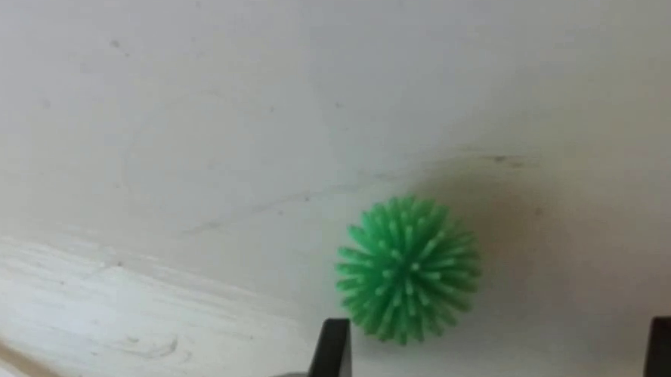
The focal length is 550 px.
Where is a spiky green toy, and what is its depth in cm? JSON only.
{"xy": [409, 274], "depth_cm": 14.3}
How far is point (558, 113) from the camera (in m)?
0.158
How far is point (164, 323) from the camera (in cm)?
17.3
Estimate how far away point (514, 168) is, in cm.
16.2
